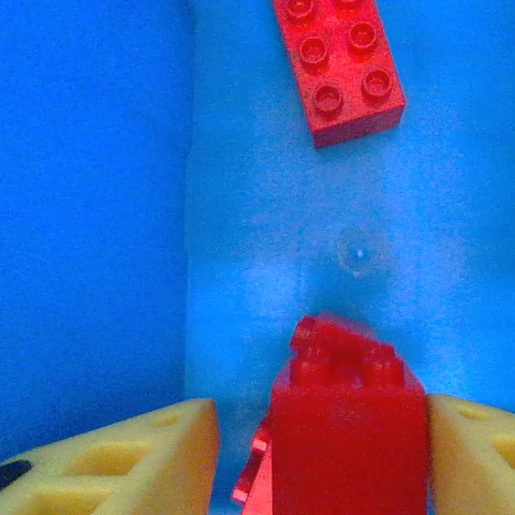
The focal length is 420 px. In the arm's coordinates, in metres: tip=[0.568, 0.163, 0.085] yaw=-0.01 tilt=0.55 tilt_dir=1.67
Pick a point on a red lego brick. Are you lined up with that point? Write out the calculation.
Red lego brick: at (334, 38)
Spot straight below the gripper: (320, 416)
Error right in the image ~ 0.004 m
Error up in the image ~ 0.112 m
Image right, in the arm's axes = (cos(yaw), sin(yaw)) = (cos(-0.01), sin(-0.01)) = (1.000, -0.010)
Image up, in the arm's axes = (-sin(yaw), cos(yaw)) = (0.010, 1.000)
Move = error right * image right + error up * image up = 0.004 * (1.000, -0.010) + 0.112 * (0.010, 1.000) = (0.005, 0.112) m
Target = tip + move = (0.568, 0.163) + (0.005, 0.112) = (0.573, 0.275) m
Distance to move = sqrt(0.005**2 + 0.112**2) = 0.112 m
Lined up (within 0.02 m)? 0.112 >= 0.02, so no
